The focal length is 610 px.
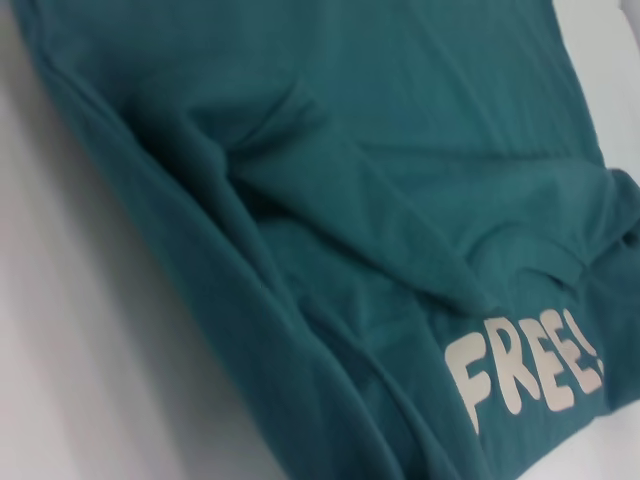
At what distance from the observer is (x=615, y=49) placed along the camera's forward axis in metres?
0.73

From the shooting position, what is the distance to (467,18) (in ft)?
1.40

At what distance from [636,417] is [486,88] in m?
0.27

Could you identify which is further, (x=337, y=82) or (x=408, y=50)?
(x=408, y=50)

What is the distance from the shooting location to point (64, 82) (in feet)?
0.61

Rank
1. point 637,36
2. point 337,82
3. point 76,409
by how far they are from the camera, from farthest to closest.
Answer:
point 637,36
point 337,82
point 76,409

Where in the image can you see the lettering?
(525, 375)

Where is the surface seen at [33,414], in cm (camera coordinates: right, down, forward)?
(-7.3, 4.5, 16.1)

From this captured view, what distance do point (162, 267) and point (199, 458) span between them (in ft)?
0.20

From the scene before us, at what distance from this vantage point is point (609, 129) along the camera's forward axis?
618 mm

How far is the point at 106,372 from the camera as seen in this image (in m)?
0.18

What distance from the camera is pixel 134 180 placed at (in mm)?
191

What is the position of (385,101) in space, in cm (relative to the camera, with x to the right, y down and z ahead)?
(3.9, -7.6, 32.6)

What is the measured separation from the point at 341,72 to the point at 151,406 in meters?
0.19

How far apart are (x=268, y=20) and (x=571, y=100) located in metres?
0.35

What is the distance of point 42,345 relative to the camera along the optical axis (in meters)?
0.17

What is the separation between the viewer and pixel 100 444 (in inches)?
6.71

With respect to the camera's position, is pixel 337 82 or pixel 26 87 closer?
pixel 26 87
